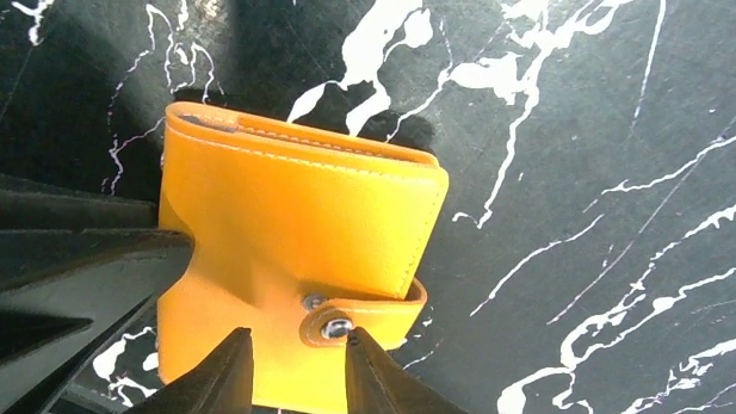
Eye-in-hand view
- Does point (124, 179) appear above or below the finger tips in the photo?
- above
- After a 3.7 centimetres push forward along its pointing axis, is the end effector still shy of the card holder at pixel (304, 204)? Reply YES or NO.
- NO
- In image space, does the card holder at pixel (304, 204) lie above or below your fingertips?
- above
